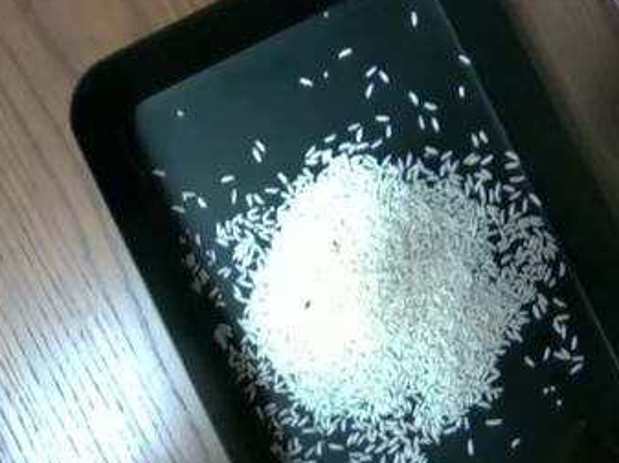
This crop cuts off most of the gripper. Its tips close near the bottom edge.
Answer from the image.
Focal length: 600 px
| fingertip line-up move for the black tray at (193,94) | 3.9 centimetres to the left, 1.1 centimetres up |
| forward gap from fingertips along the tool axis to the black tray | 22.0 centimetres |
